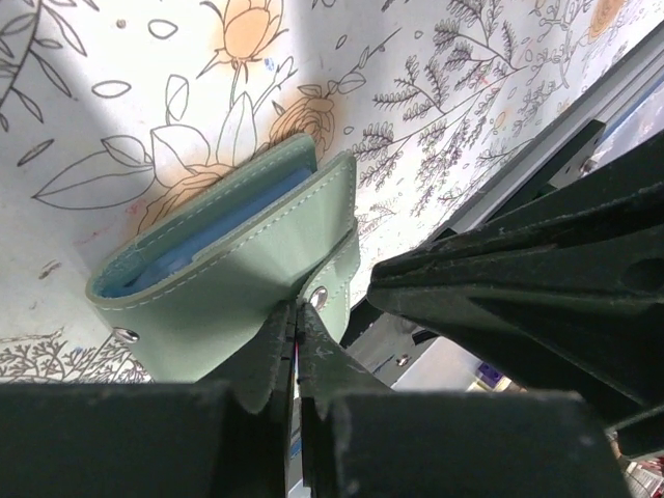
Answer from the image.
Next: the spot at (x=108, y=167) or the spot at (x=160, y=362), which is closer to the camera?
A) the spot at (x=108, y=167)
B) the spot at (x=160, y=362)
A)
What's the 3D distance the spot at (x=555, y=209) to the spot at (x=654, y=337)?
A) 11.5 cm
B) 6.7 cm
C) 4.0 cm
C)
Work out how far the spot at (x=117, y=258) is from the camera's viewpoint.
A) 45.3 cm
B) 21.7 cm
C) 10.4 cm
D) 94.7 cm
C)
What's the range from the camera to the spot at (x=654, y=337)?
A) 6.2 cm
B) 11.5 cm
B)
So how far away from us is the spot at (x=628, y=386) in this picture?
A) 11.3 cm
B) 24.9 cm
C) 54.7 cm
A)
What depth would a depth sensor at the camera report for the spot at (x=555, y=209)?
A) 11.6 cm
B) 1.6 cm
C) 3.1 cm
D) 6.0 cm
A)
